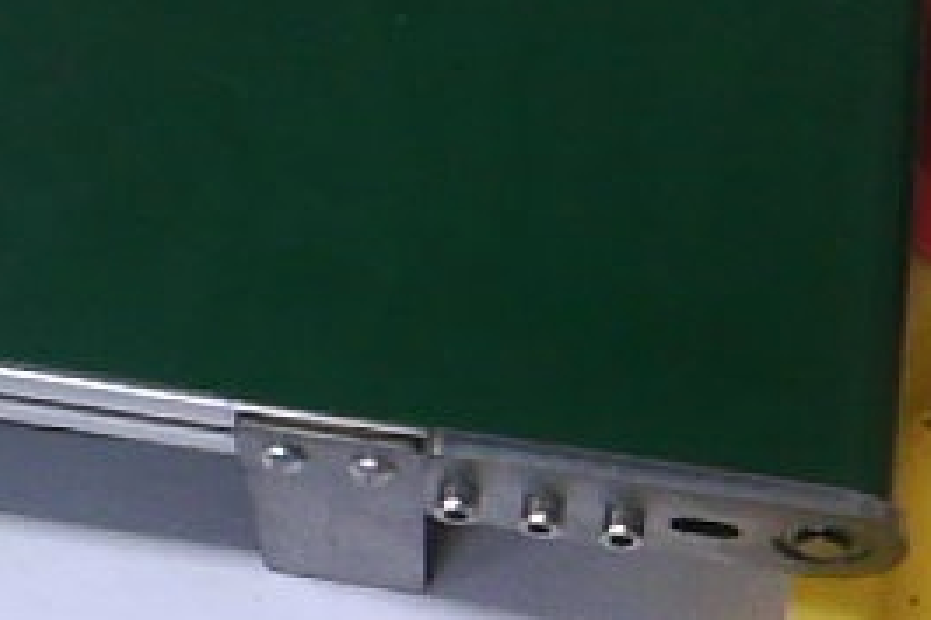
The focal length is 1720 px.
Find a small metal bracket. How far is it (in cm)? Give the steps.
Location: (337, 492)
Edge pixels: (249, 492), (426, 513)
Apparent size = √((426 − 249)² + (513 − 492)²) = 178 px
Physical size ≈ 3.3 cm
Depth = focal length × physical size ÷ apparent size = 1720 × 3.3 ÷ 178 = 31.9 cm
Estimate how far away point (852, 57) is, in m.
0.31
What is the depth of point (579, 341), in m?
0.29
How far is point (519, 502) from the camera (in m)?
0.29
